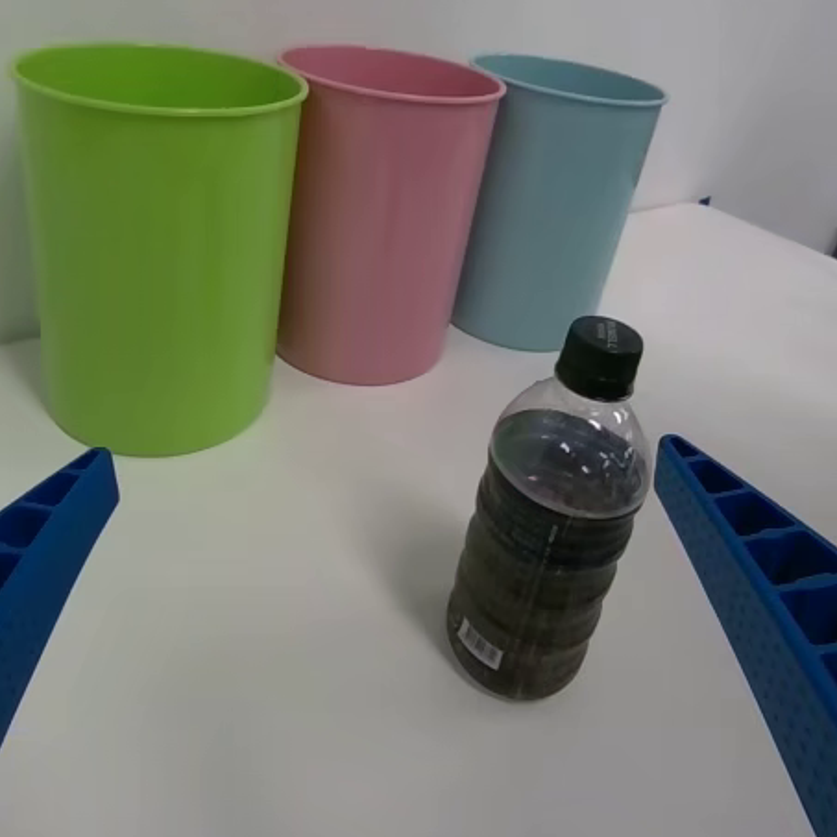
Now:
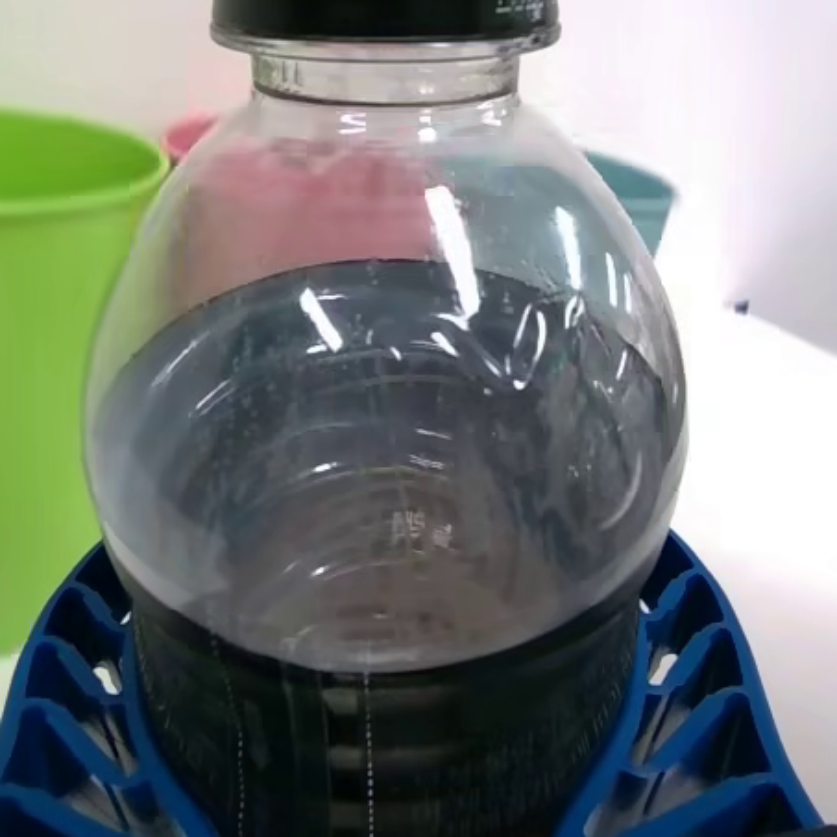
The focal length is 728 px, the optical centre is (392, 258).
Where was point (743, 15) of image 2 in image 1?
out of view
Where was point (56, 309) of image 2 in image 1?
[253, 182]
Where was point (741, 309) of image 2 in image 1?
[704, 202]
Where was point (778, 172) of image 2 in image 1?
[737, 77]
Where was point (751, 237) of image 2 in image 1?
[714, 135]
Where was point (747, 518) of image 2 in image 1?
[720, 347]
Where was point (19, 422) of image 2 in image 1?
[226, 267]
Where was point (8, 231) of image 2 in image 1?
[232, 124]
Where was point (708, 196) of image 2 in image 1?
[680, 100]
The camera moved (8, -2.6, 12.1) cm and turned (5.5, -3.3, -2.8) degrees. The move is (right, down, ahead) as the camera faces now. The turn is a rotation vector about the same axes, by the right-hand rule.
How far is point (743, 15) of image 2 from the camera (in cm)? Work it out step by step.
Same point in image 1: out of view, so can't triangulate
Depth by eye ≈ 65.8 cm
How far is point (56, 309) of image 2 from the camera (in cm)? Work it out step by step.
Same point in image 1: (253, 182)
Lens distortion: small
With the camera's turn undone = (253, 182) rotated by (-5.5, 3.3, 2.8) degrees = (299, 247)
Disparity in x = 299 - 56 = 243 px
Pixels from centre = 299 - 392 = -93 px
Depth = (focal length * move right - pixels from centre * move ahead) / disparity = (728 * 8 - (-93) * 12.1) / 243 = (5824 - (-1125.3)) / 243 = 6949.3 / 243 = 28.6 cm
